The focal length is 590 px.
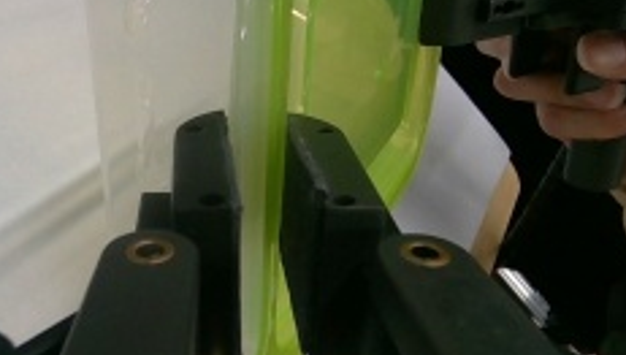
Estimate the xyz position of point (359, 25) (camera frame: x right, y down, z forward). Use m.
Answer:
(0.014, -0.051, 0.201)

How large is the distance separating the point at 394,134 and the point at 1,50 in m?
0.150

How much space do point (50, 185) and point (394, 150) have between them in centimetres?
12.7

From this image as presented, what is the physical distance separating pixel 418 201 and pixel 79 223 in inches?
8.22

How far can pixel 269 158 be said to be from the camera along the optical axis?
105 mm

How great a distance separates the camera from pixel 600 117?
0.277 meters

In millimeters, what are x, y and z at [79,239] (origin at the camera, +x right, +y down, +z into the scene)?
(-76, 20, 183)

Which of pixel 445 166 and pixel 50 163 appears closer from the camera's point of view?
pixel 50 163

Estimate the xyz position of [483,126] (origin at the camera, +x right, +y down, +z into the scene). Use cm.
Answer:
(12.4, -3.8, 46.3)

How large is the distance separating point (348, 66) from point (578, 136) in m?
0.140

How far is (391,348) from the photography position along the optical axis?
0.079m

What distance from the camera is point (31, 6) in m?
0.215

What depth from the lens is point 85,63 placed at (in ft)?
0.728

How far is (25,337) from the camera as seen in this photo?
0.156 metres

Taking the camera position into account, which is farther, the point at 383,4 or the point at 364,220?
the point at 383,4

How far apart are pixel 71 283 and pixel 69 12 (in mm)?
118

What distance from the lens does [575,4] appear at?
223 mm

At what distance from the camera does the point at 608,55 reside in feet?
0.780

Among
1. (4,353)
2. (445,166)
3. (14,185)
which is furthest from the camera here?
(445,166)

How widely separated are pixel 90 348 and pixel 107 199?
13.2 cm

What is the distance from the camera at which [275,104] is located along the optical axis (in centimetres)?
10.3

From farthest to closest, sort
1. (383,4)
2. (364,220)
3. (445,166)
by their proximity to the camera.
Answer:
1. (445,166)
2. (383,4)
3. (364,220)

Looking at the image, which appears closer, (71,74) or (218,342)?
(218,342)
